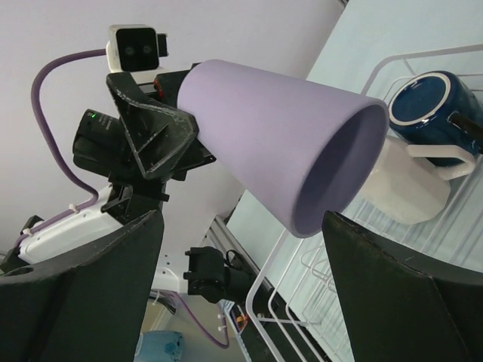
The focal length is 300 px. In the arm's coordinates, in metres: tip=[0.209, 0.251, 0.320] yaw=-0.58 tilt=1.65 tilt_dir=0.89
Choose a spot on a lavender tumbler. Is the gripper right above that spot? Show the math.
Lavender tumbler: at (300, 141)
Where the gripper would land: right of the picture
Offset right in the picture ≈ 0.045 m (as if seen from straight overhead; perspective puts the point's pixel left of the landing spot)
Offset up in the picture ≈ 0.013 m
Picture right, in the arm's axes = (cos(yaw), sin(yaw)) = (cos(-0.58), sin(-0.58)) = (0.836, -0.548)
Picture up, in the arm's axes = (-sin(yaw), cos(yaw)) = (0.548, 0.836)
Move = offset right × picture right + offset up × picture up = 0.045 × (0.836, -0.548) + 0.013 × (0.548, 0.836) = (0.045, -0.014) m
Goal = tip + move = (0.209, 0.251) + (0.045, -0.014) = (0.254, 0.237) m
Length of the move = √(0.045² + (-0.014)²) = 0.047 m
Lined up (within 0.02 m)? 0.047 ≥ 0.02, so no
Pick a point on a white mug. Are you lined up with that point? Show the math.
White mug: at (410, 188)
Where the gripper would land: right of the picture
Offset right in the picture ≈ 0.020 m (as if seen from straight overhead; perspective puts the point's pixel left of the landing spot)
Offset up in the picture ≈ 0.132 m
Picture right, in the arm's axes = (cos(yaw), sin(yaw)) = (cos(-0.58), sin(-0.58)) = (0.836, -0.548)
Picture up, in the arm's axes = (-sin(yaw), cos(yaw)) = (0.548, 0.836)
Move = offset right × picture right + offset up × picture up = 0.020 × (0.836, -0.548) + 0.132 × (0.548, 0.836) = (0.089, 0.099) m
Goal = tip + move = (0.209, 0.251) + (0.089, 0.099) = (0.298, 0.350) m
Length of the move = √(0.089² + 0.099²) = 0.133 m
Lined up (within 0.02 m)? 0.133 ≥ 0.02, so no
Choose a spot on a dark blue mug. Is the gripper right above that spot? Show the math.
Dark blue mug: at (433, 109)
Where the gripper would land: right of the picture
Offset right in the picture ≈ 0.087 m (as if seen from straight overhead; perspective puts the point's pixel left of the landing spot)
Offset up in the picture ≈ 0.183 m
Picture right, in the arm's axes = (cos(yaw), sin(yaw)) = (cos(-0.58), sin(-0.58)) = (0.836, -0.548)
Picture up, in the arm's axes = (-sin(yaw), cos(yaw)) = (0.548, 0.836)
Move = offset right × picture right + offset up × picture up = 0.087 × (0.836, -0.548) + 0.183 × (0.548, 0.836) = (0.173, 0.105) m
Goal = tip + move = (0.209, 0.251) + (0.173, 0.105) = (0.382, 0.356) m
Length of the move = √(0.173² + 0.105²) = 0.202 m
Lined up (within 0.02 m)? 0.202 ≥ 0.02, so no
